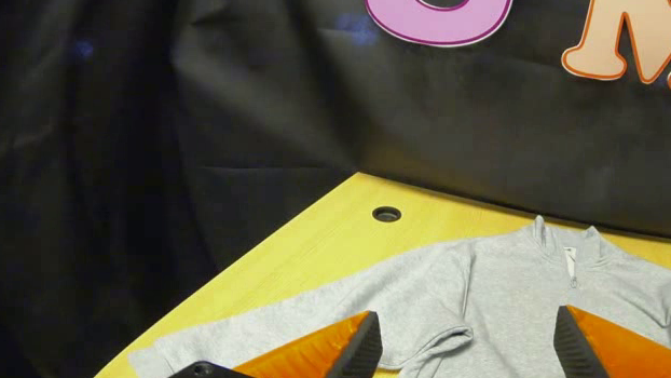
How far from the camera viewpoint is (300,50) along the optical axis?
0.633 meters

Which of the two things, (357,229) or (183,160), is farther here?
(183,160)

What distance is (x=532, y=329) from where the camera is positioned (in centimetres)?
34.4

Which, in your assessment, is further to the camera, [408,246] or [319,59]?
[319,59]

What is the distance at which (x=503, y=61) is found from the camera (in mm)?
463

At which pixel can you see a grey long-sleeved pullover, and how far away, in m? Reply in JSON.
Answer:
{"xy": [500, 338], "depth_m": 0.343}

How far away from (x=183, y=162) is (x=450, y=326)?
67.7 cm

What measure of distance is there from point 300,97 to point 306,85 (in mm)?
30

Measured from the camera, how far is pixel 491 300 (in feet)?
1.325

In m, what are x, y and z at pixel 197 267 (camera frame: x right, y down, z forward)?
(-0.386, 0.229, 0.858)

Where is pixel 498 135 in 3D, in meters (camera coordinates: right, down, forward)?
(0.274, -0.104, 0.530)

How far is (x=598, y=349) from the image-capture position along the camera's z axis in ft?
0.264

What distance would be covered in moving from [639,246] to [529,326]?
0.322 meters

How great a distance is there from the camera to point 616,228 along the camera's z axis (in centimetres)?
48.0

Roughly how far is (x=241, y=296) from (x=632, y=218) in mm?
670

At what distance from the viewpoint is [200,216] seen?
32.31 inches

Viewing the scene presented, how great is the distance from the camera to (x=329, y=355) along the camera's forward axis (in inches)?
4.41

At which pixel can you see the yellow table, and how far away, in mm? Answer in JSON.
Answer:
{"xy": [322, 246], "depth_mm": 540}

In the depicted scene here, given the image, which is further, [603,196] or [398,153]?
[398,153]
